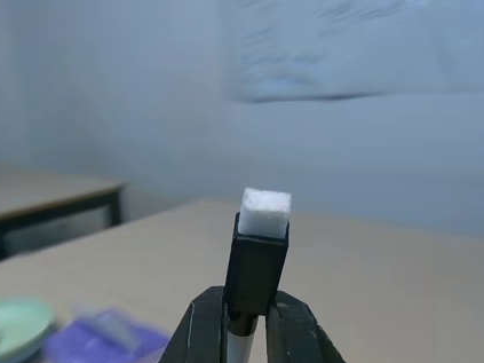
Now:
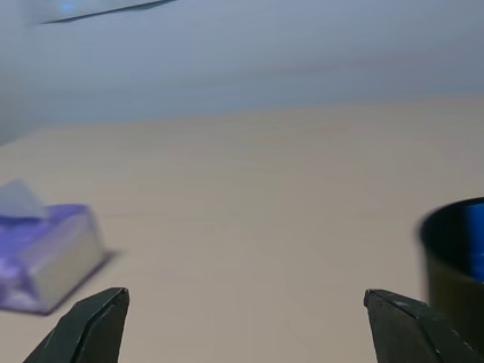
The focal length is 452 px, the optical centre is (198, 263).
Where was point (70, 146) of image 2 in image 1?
[224, 226]
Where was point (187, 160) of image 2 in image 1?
[317, 280]
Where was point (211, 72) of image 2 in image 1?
[390, 168]
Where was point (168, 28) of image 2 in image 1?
[355, 119]
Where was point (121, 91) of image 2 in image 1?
[297, 169]
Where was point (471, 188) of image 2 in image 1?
out of view
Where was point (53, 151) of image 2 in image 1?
[207, 229]
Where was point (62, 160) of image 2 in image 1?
[209, 244]
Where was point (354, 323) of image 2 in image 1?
out of view
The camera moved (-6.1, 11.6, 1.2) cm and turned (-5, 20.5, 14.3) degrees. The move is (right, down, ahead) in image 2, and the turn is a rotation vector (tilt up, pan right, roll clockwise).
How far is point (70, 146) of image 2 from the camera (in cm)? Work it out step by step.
Same point in image 1: (224, 226)
Lens distortion: small
With the camera's turn undone = (224, 226) rotated by (5, -20.5, -14.3) degrees = (43, 199)
Parallax in y = 199 - 146 = 53 px
Pixels from centre = 199 - 263 = -64 px
Depth = (focal length × move down - pixels from centre × move ahead) / parallax = (452 × 11.6 - (-64) × 1.2) / 53 = (5243.2 - (-76.8)) / 53 = 5320 / 53 = 100.4 cm
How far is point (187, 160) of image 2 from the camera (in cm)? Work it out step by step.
Same point in image 1: (317, 280)
Lens distortion: small
With the camera's turn undone = (317, 280) rotated by (5, -20.5, -14.3) degrees = (150, 231)
Parallax in y = 231 - 160 = 71 px
Pixels from centre = 231 - 263 = -32 px
Depth = (focal length × move down - pixels from centre × move ahead) / parallax = (452 × 11.6 - (-32) × 1.2) / 71 = (5243.2 - (-38.4)) / 71 = 5281.6 / 71 = 74.4 cm
